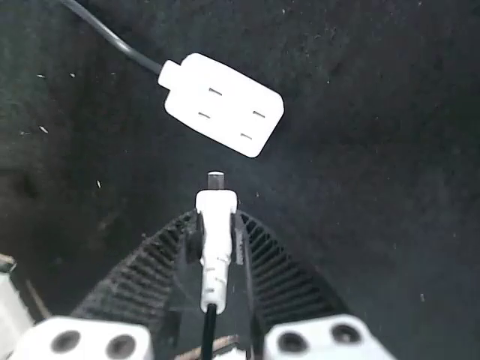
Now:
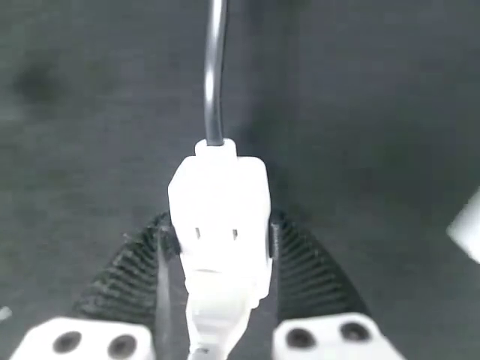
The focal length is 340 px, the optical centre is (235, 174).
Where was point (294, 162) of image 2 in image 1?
out of view
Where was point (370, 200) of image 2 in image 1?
out of view
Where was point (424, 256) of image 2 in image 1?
out of view
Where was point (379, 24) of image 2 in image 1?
out of view
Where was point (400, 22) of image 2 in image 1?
out of view
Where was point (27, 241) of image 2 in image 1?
[315, 189]
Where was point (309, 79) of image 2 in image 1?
out of view
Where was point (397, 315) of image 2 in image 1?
out of view
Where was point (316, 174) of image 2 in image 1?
out of view
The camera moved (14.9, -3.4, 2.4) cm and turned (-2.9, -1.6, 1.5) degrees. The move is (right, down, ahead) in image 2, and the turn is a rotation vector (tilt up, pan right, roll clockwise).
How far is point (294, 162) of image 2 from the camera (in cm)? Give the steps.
Match in image 1: out of view, so can't triangulate
Estimated depth: about 13.4 cm
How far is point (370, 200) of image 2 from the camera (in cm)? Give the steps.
Match in image 1: out of view, so can't triangulate
Estimated depth: about 14.1 cm
